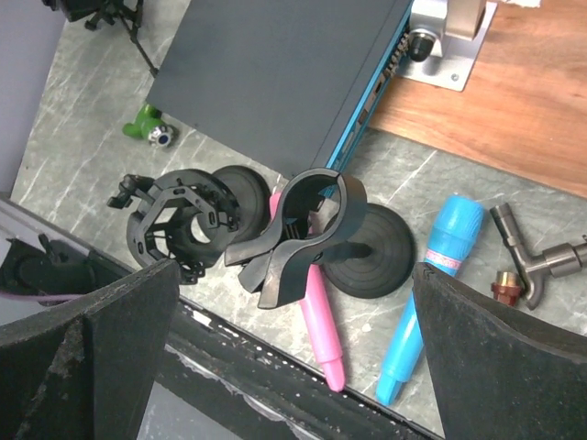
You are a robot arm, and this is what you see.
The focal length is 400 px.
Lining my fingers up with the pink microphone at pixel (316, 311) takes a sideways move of 0.014 meters to the right.
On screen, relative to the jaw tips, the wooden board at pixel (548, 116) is higher.
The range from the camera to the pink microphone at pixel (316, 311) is 0.451 meters.
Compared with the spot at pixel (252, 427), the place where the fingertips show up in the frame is higher.
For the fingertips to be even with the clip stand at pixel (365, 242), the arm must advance 0.186 meters.
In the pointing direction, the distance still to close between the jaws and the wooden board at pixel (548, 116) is 0.251 meters.
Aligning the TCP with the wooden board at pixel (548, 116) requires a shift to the right.
